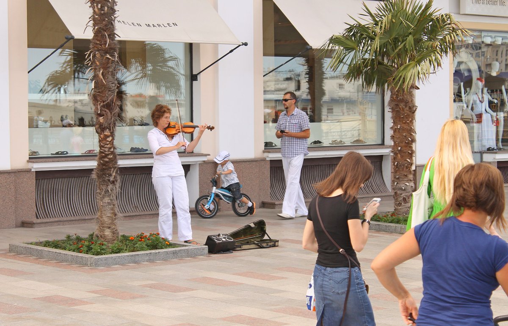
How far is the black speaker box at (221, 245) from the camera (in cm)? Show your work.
Edge pixels: (204, 245), (235, 242)
Physical size ≈ 39.8 cm
Apparent size = √((235 − 204)² + (245 − 242)²) = 31 px
Focal length ≈ 730 px
Distance from the camera = focal length × physical size / apparent size = 730 × 39.8 / 31 = 937.2 cm
